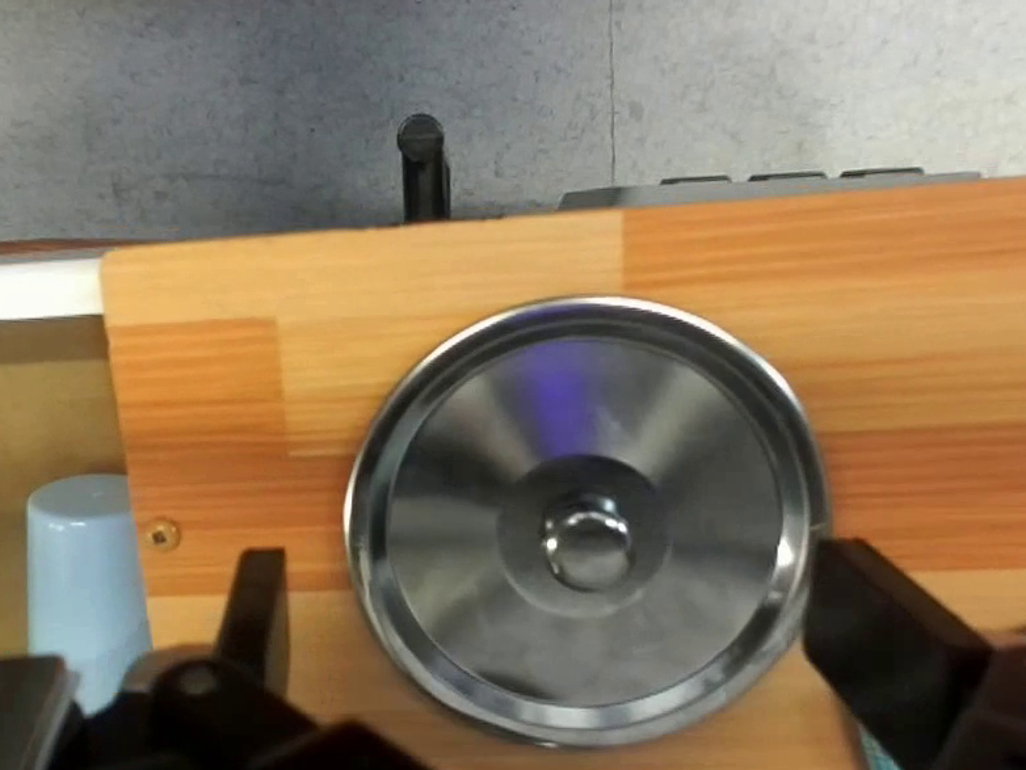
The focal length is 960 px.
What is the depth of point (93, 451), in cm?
29.8
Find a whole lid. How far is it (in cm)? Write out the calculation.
Position in the image: (469, 551)
Opposite edges: (349, 555), (823, 490)
Span in the image = sqrt((823 - 349)^2 + (555 - 490)^2) = 478 px
Physical span: about 9.7 cm
Depth = focal length * physical span / span in the image = 960 * 9.7 / 478 = 19.5 cm
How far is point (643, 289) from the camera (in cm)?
18.7
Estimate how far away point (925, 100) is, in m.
0.696
